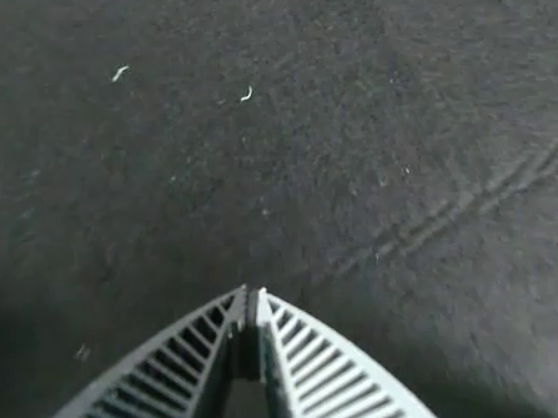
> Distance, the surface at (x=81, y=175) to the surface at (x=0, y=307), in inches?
2.2
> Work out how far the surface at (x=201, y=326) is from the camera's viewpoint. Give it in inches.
4.8
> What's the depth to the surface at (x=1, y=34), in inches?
9.3
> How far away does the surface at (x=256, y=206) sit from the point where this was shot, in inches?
9.2
